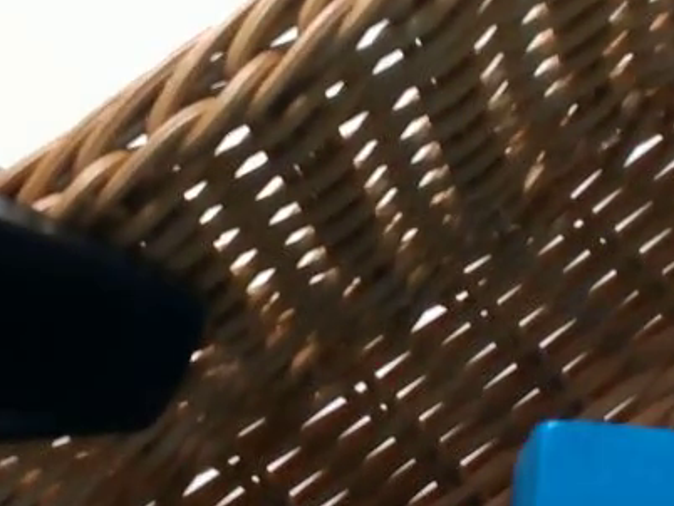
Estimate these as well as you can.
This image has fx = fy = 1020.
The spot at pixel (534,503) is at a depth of 10.6 cm.
